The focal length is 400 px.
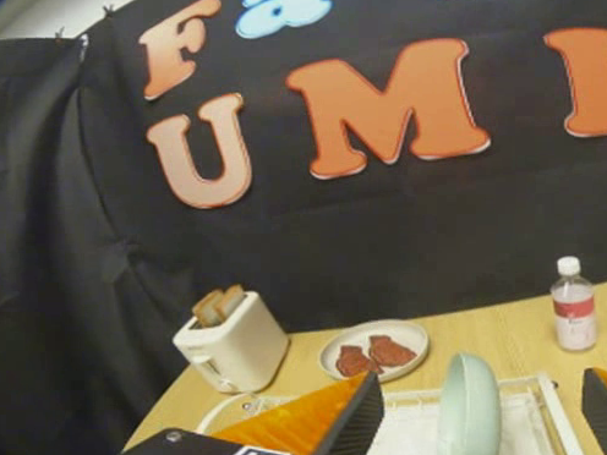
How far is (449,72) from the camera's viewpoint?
0.632 metres

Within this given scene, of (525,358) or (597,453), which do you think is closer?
(597,453)

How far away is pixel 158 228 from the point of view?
3.271ft

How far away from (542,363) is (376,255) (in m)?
0.408

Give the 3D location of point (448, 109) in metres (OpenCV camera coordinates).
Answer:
(0.243, -0.245, 0.652)

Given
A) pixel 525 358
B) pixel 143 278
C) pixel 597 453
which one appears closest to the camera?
pixel 597 453

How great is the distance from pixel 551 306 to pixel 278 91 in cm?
71.2

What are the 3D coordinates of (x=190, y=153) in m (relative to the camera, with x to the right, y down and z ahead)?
(-0.272, -0.187, 0.892)

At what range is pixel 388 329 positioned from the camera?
72.4 centimetres

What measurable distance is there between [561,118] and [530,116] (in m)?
0.057

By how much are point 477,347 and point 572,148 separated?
44.4cm

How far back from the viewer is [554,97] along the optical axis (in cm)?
56.9

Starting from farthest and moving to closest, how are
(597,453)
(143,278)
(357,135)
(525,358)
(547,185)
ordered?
(143,278) → (357,135) → (547,185) → (525,358) → (597,453)

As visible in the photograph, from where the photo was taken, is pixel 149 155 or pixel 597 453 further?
pixel 149 155

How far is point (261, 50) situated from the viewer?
757 millimetres

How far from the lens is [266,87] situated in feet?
2.542

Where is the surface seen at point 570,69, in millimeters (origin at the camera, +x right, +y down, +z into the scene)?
(438, -338, 541)

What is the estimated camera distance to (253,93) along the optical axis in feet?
2.589

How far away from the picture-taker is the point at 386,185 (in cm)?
74.0

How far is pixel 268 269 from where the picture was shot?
905 millimetres

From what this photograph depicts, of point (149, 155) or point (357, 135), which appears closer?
point (357, 135)

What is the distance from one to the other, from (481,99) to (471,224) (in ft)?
0.881

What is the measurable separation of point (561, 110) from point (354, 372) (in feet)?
2.092
